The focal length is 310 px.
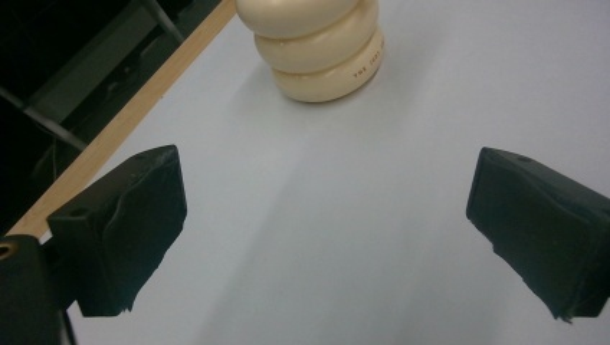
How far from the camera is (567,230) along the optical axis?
0.208ft

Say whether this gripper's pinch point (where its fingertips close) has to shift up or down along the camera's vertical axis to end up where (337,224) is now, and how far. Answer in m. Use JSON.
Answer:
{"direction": "down", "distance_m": 0.033}

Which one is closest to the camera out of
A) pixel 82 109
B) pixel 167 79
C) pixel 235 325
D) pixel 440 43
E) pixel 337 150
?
pixel 235 325

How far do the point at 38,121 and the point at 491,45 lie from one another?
162.2cm

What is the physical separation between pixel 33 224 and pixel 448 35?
465mm

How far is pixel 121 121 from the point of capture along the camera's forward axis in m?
0.41

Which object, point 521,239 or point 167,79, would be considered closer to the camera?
point 521,239

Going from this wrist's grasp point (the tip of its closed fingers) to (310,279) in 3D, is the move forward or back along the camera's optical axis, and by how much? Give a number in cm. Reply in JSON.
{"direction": "forward", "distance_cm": 8.1}

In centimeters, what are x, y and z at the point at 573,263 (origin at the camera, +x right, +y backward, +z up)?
(5.4, -6.3, -1.8)

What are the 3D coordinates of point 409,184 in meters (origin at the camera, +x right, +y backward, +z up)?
(0.068, -0.205, -0.008)

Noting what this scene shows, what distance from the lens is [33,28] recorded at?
4.008ft

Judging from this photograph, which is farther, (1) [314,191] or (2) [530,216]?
(1) [314,191]

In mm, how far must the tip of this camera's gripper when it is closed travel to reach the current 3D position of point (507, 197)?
53

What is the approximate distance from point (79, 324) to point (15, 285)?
238 millimetres

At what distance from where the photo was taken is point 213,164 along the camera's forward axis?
0.914 feet

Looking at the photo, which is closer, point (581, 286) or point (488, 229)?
point (581, 286)

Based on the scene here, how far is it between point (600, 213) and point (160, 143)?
1.108 feet

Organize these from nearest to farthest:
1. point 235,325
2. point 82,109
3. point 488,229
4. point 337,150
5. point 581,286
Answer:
point 581,286
point 488,229
point 235,325
point 337,150
point 82,109

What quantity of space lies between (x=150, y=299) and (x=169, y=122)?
189 millimetres

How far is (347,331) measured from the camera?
0.557 ft

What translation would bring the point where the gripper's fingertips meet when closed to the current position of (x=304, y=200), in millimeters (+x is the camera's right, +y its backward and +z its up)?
(-10, -114, -18)

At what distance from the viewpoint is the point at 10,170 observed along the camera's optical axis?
4.564 ft

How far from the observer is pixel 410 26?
29.3 centimetres

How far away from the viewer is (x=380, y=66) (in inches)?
10.89

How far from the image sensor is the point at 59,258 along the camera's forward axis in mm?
61

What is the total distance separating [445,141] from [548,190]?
0.505 feet

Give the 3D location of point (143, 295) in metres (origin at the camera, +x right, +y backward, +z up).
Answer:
(-0.119, -0.227, -0.090)
